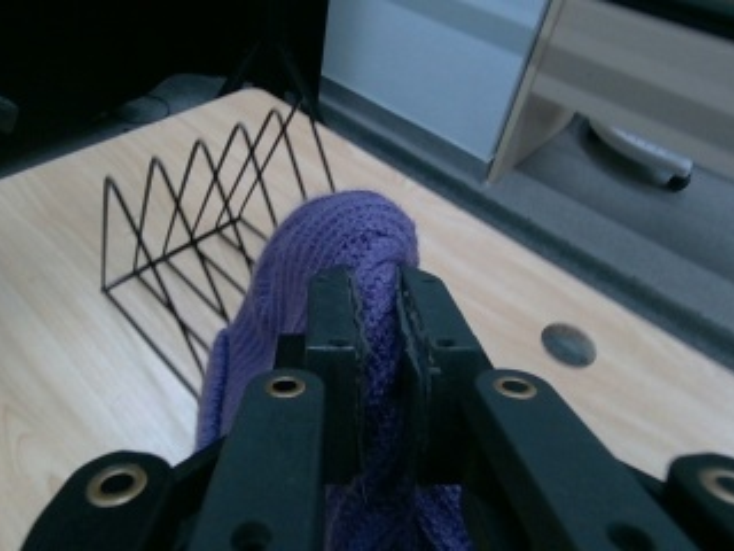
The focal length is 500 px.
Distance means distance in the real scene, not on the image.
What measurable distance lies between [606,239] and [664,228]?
21.9 cm

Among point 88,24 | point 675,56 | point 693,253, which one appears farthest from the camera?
point 693,253

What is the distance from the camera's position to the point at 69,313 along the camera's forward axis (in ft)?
1.364

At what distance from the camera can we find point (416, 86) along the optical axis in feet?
5.360

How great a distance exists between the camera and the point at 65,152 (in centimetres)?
149.5

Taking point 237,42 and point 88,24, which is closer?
point 88,24

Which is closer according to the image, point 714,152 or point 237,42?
point 714,152

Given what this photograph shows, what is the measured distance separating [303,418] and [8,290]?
48.1 centimetres

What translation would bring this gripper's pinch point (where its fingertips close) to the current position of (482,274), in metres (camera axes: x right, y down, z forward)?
(0.116, -0.008, 0.401)

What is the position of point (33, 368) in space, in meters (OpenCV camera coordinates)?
(-0.266, 0.074, 0.377)

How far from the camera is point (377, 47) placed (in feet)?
5.414

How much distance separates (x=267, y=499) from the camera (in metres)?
0.049

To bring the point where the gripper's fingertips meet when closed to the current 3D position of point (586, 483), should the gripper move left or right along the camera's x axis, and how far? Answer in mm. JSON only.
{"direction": "right", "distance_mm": 22}

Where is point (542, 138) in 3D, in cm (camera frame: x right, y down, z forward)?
(61.4, -48.1, 180.2)

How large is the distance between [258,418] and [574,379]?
430 mm

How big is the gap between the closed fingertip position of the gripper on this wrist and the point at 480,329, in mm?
368

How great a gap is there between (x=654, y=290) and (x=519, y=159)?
607mm

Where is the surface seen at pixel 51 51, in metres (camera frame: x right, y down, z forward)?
(-0.871, -0.618, 1.304)

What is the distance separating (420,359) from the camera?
8.2 centimetres

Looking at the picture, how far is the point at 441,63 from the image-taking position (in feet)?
5.029

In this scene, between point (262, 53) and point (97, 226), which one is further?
point (262, 53)

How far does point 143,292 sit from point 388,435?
41.0 cm

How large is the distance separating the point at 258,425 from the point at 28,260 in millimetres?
499

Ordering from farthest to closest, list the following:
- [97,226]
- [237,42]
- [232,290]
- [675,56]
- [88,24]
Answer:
[237,42] > [88,24] > [675,56] > [97,226] > [232,290]

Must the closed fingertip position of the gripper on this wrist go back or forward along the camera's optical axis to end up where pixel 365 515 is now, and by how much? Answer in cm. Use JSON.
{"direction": "back", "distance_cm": 2.4}

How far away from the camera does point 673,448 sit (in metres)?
0.407

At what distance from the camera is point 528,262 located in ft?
1.750
